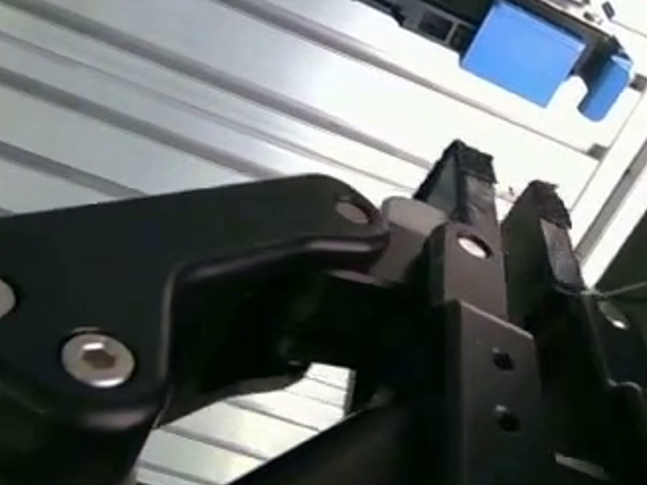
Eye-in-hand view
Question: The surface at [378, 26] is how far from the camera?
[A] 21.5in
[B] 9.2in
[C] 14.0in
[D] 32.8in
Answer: C

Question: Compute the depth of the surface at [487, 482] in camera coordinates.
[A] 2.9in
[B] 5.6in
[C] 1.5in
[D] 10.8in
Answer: A

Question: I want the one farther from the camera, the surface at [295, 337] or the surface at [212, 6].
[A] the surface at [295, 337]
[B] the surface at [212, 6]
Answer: B

